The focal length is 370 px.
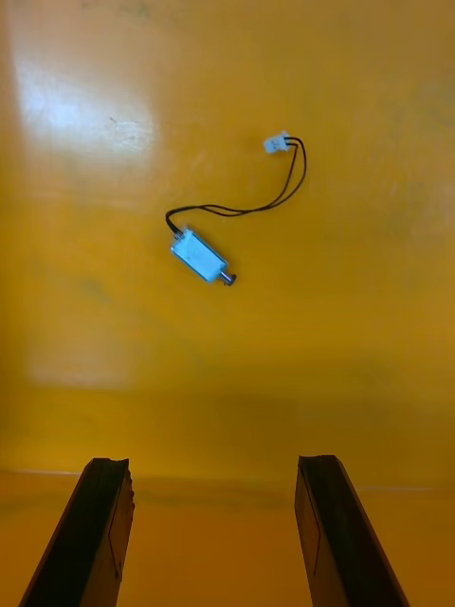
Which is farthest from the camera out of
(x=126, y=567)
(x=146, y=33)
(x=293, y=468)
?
(x=293, y=468)

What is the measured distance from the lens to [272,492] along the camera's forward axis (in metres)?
0.194

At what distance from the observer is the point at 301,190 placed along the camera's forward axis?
147mm

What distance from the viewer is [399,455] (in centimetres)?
19.4

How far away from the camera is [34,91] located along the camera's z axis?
0.424ft

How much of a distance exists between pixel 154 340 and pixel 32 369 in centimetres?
5.6

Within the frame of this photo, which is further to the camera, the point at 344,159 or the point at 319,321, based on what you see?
the point at 319,321

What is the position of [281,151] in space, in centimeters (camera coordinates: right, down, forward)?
(2.4, -5.4, 14.1)

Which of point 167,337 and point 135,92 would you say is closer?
point 135,92

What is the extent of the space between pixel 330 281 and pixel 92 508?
4.78 inches

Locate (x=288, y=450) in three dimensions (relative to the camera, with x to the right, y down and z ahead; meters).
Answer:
(0.036, 0.080, 0.189)

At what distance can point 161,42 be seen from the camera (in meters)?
0.127

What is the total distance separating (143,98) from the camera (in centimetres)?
13.2

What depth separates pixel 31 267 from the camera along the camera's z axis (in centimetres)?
15.0

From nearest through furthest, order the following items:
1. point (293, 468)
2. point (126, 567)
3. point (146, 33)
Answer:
point (146, 33)
point (126, 567)
point (293, 468)

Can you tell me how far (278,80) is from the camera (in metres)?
0.133

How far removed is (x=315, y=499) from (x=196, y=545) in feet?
0.352

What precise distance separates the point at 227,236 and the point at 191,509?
13.2cm

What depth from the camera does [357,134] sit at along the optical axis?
14.1cm

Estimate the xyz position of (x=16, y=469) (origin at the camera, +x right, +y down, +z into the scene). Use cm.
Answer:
(-10.0, 8.6, 18.3)

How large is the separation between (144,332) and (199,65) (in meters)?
0.106

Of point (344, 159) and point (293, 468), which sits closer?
point (344, 159)

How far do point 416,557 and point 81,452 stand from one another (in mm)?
166
